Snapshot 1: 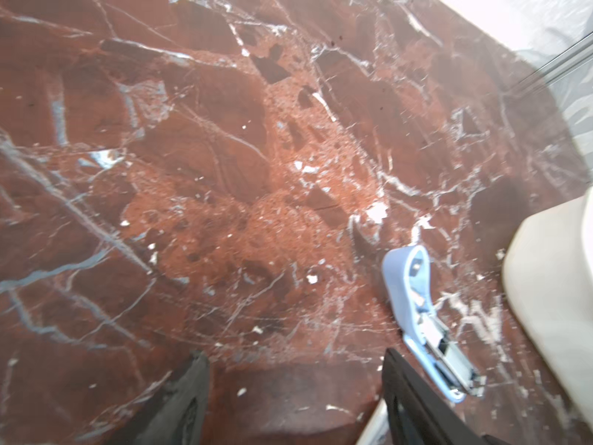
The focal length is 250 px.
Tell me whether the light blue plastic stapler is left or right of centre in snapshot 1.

right

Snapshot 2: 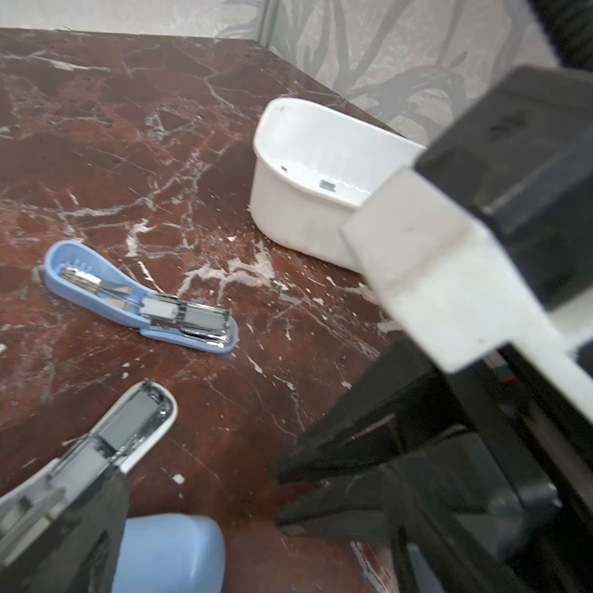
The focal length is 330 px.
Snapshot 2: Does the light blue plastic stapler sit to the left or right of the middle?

left

